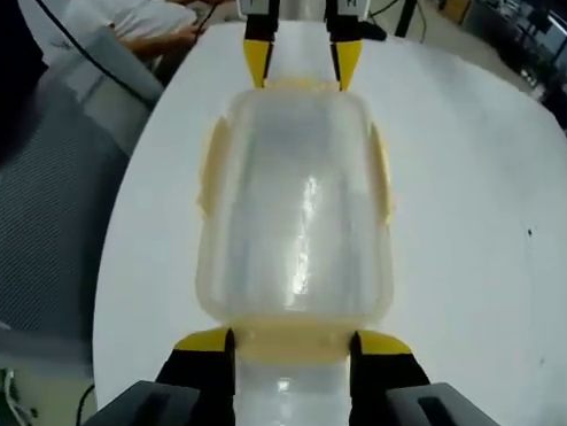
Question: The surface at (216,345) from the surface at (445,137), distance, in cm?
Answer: 37.1

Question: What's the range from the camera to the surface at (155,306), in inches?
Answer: 7.9

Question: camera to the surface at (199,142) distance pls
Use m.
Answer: 0.277

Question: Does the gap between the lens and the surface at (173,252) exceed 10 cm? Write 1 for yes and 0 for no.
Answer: 1

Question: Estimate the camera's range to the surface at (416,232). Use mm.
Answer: 228

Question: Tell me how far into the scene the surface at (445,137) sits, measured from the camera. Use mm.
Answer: 286

